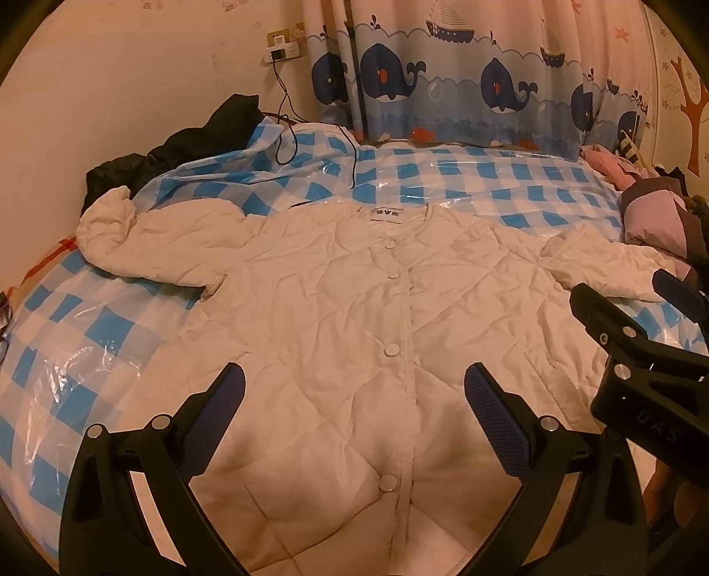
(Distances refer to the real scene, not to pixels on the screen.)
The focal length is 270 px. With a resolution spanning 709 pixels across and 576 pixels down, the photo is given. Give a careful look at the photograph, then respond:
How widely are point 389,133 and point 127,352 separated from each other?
3.284 ft

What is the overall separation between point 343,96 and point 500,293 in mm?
901

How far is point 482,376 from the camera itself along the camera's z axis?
0.304ft

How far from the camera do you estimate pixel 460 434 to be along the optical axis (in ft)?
0.616

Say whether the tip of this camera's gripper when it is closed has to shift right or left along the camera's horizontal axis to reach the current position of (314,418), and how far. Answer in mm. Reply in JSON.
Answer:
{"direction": "left", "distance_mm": 32}

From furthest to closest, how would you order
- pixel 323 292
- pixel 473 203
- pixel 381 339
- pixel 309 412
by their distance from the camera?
pixel 473 203, pixel 323 292, pixel 381 339, pixel 309 412

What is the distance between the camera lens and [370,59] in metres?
0.685

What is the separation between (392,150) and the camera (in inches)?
28.47

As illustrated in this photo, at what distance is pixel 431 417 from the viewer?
207 millimetres

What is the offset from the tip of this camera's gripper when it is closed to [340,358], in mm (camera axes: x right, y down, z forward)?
(-10, 35, 135)

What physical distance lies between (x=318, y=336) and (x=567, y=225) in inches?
23.34

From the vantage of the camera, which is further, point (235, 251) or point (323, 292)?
point (235, 251)

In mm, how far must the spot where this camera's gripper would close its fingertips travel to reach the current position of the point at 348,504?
128

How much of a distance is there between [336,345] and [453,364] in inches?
4.67

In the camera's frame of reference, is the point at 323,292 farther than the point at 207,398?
Yes

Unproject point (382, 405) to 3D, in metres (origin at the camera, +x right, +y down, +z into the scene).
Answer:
(0.027, 0.102, 0.223)

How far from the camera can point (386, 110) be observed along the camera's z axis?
2.711ft

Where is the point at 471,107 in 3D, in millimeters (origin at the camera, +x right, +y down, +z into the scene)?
(444, -670, 783)

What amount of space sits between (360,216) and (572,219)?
51.5cm

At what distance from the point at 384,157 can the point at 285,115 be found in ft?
1.679

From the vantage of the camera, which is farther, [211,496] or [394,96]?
[394,96]

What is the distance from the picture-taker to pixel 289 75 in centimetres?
82.3

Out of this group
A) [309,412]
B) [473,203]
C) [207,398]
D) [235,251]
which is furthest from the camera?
[473,203]

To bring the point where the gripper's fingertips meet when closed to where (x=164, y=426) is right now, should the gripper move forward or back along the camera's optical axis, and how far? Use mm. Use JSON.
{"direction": "back", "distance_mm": 72}

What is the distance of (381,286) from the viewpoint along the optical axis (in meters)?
0.343

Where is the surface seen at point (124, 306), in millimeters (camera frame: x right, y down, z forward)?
(-302, 24, 271)

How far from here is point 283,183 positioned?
0.553 metres
